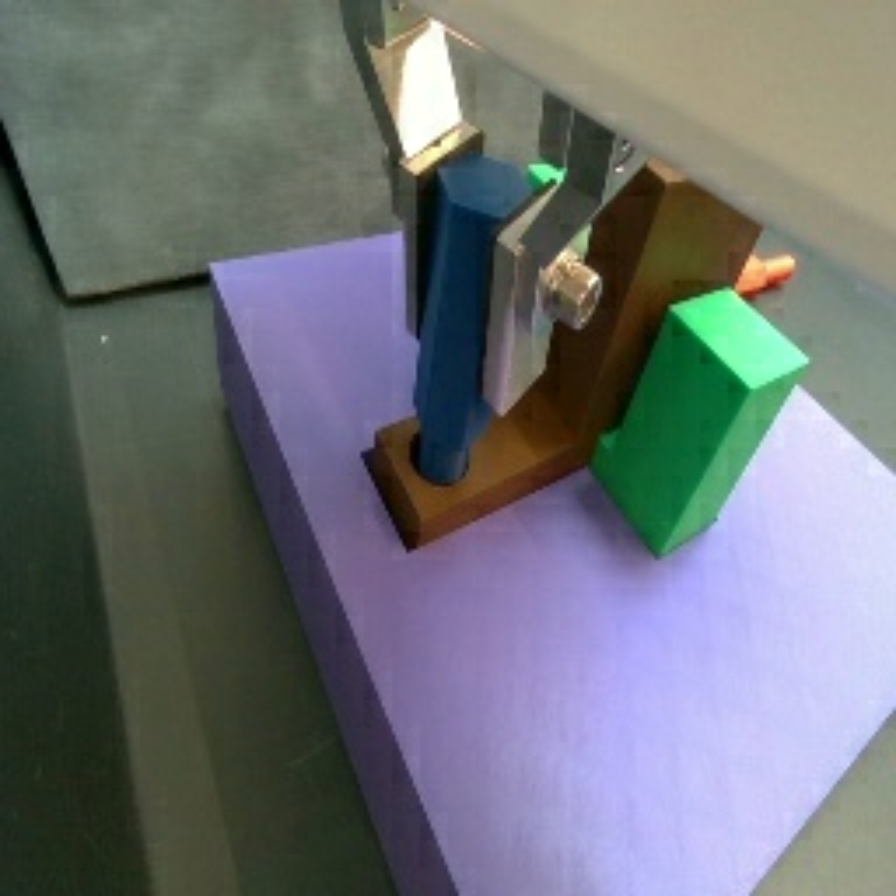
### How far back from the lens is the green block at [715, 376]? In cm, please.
15.2cm

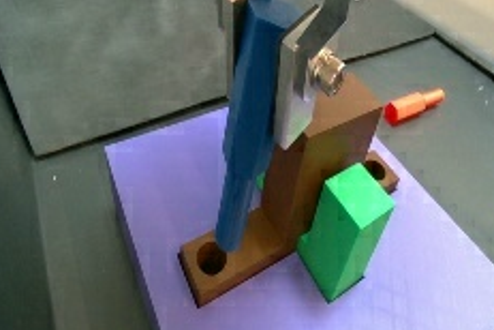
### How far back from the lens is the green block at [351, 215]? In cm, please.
18.4cm

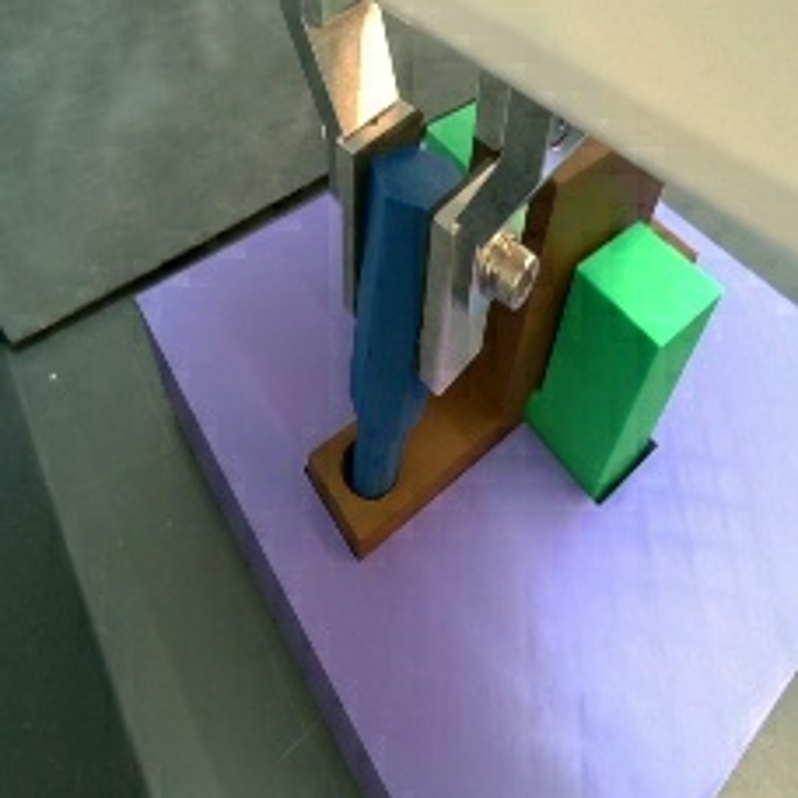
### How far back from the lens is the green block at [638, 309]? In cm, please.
15.2cm

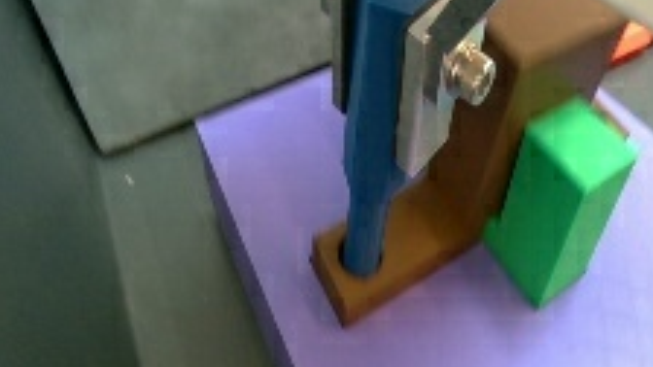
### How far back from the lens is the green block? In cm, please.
16.4cm

